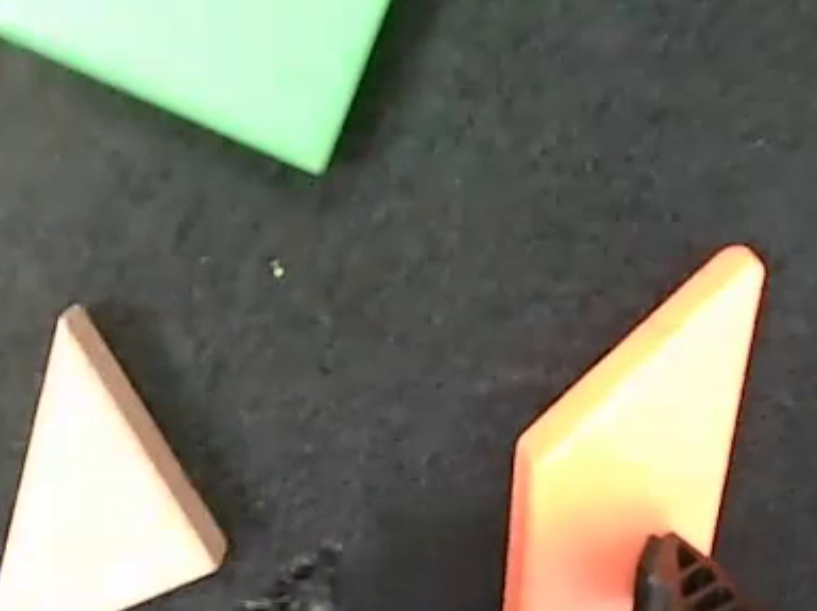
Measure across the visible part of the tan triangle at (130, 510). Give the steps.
True size ~ 2.5 cm
Opposite edges: (18, 485), (224, 532)
Size in the image = sqrt((224 - 18)**2 + (532 - 485)**2) = 211 px
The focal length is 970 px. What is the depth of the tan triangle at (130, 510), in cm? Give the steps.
Depth = focal length * true size / size in the image = 970 * 2.5 / 211 = 11.5 cm
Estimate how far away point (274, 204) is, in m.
0.114
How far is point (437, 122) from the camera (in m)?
0.111
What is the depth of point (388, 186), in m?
0.113
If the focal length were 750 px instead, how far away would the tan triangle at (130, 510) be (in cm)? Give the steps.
Depth = focal length * true size / size in the image = 750 * 2.5 / 211 = 8.9 cm
